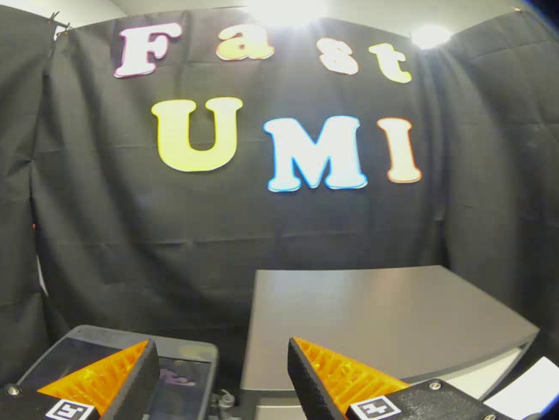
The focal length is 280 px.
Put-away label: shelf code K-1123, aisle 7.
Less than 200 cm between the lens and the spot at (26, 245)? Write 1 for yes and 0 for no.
1
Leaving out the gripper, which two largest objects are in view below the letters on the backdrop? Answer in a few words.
A see-through plastic bin, a grey-topped cabinet
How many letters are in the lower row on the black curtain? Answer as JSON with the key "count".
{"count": 3}
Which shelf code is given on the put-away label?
The shelf code is K-1123.
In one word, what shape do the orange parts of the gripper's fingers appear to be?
Triangular
